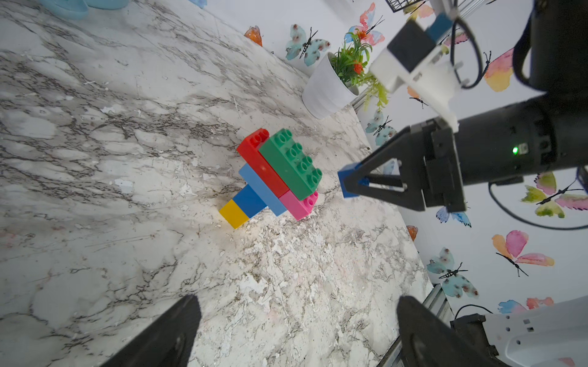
Can you tell whether the green brick is broader than 1 centimetre? Yes.
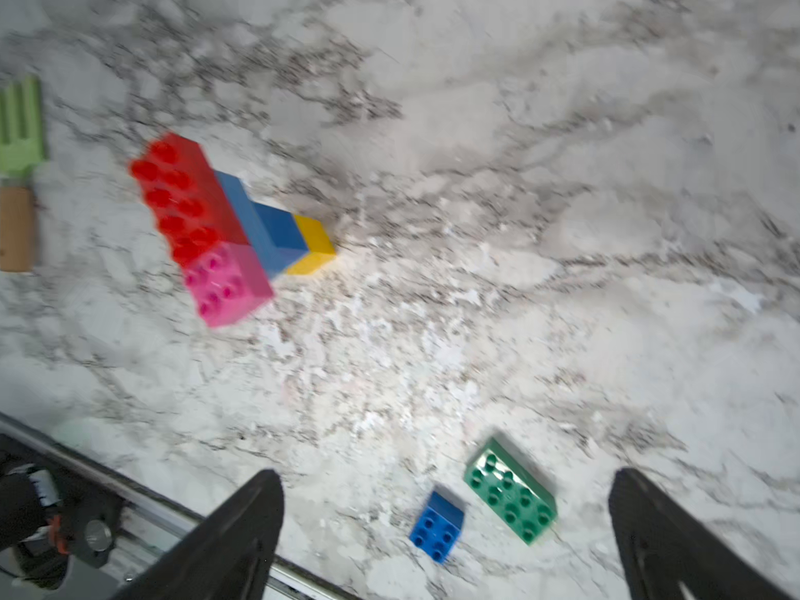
Can you tell whether the short blue lego brick at 437,529 is broader than 2 centimetres? Yes.
